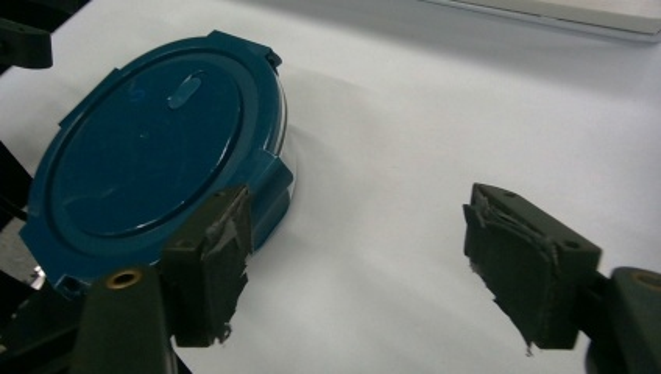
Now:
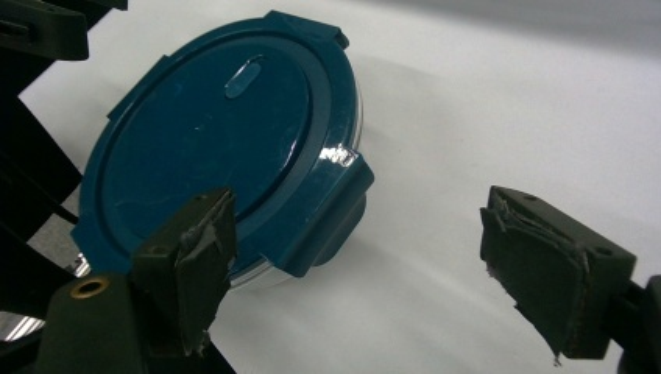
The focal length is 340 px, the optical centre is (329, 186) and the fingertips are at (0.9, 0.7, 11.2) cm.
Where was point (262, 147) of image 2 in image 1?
[198, 151]
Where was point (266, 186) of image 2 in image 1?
[199, 185]
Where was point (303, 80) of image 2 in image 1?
[236, 93]
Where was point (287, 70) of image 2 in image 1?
[223, 85]
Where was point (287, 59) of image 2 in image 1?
[224, 75]
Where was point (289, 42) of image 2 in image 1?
[227, 59]
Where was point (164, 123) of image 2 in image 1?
[112, 131]
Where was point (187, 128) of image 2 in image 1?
[133, 135]
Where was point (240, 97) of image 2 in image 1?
[181, 108]
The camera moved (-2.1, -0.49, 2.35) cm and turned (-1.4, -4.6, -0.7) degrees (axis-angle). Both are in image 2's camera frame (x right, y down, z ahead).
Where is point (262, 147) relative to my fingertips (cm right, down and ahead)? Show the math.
Same point in image 1: (198, 151)
Lens distortion: small
Corrected for the turn = (198, 151) rotated by (1.4, 4.6, 0.7) degrees = (229, 142)
Disparity in x = 229 - 262 = -33 px
Pixels from centre = 229 - 329 = -100 px
Depth = (focal length · move right - pixels from centre · move ahead) / disparity = (340 · (-2.1) - (-100) · 2.35) / (-33) = (-714 - (-235)) / (-33) = -479 / (-33) = 14.5 cm
Right of the camera = (x - centre x) · depth / focal length = (262 - 329) · 14.5 / 340 = -2.9 cm
Down from the camera = (y - centre y) · depth / focal length = (147 - 186) · 14.5 / 340 = -1.7 cm
Offset = (right, down, depth) - fingertips = (-2.9, -1.7, 14.5) - (0.9, 0.7, 11.2) = (-3.8, -2.4, 3.3) cm
Between the fingers? no
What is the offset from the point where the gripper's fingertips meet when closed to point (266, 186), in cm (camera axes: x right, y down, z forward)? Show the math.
Same point in image 1: (199, 185)
Lens distortion: small
Corrected for the turn = (199, 185) rotated by (1.4, 4.6, 0.7) degrees = (229, 175)
Disparity in x = 229 - 266 = -37 px
Pixels from centre = 229 - 329 = -100 px
Depth = (focal length · move right - pixels from centre · move ahead) / disparity = (340 · (-2.1) - (-100) · 2.35) / (-37) = (-714 - (-235)) / (-37) = -479 / (-37) = 12.9 cm
Right of the camera = (x - centre x) · depth / focal length = (266 - 329) · 12.9 / 340 = -2.4 cm
Down from the camera = (y - centre y) · depth / focal length = (186 - 186) · 12.9 / 340 = 0.0 cm
Offset = (right, down, depth) - fingertips = (-2.4, 0.0, 12.9) - (0.9, 0.7, 11.2) = (-3.3, -0.7, 1.7) cm
Between the fingers? no
